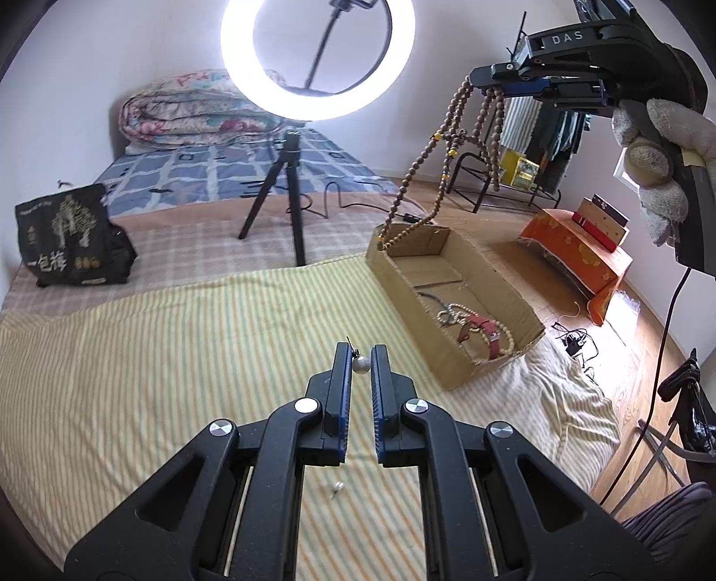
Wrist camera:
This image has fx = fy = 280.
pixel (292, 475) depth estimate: 2 inches
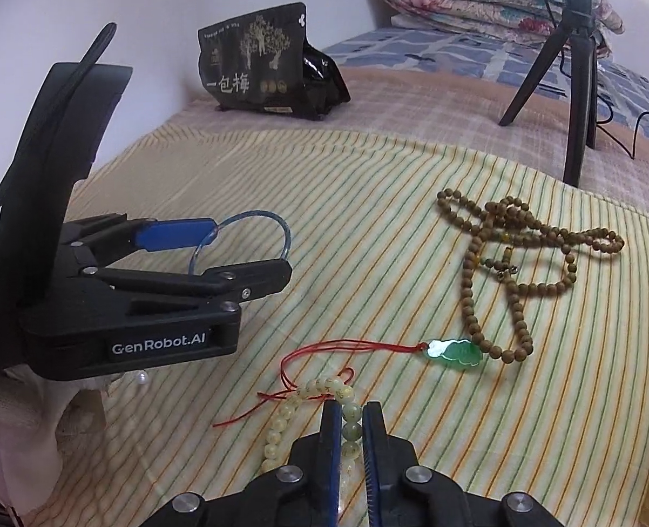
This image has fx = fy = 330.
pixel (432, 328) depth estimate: 7 inches
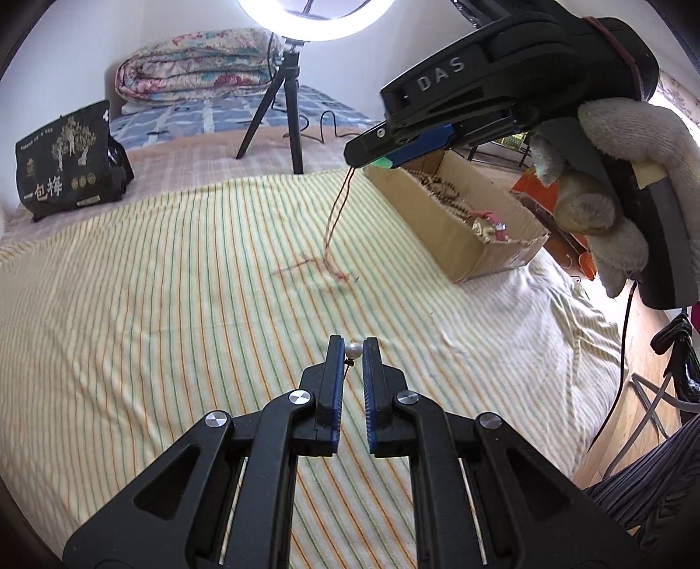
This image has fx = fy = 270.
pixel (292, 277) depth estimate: 9 inches
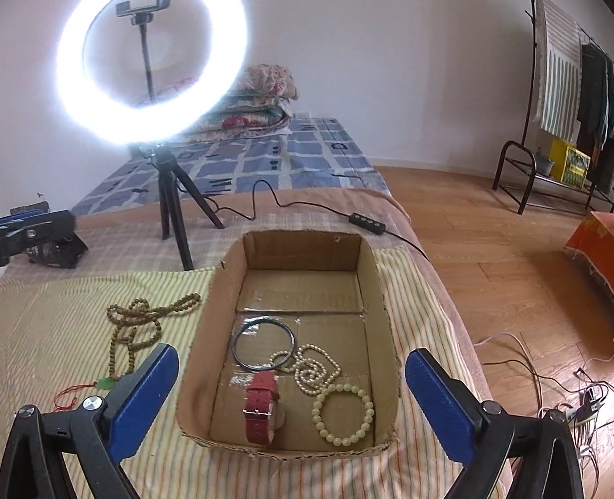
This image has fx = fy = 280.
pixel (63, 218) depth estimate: 5 inches
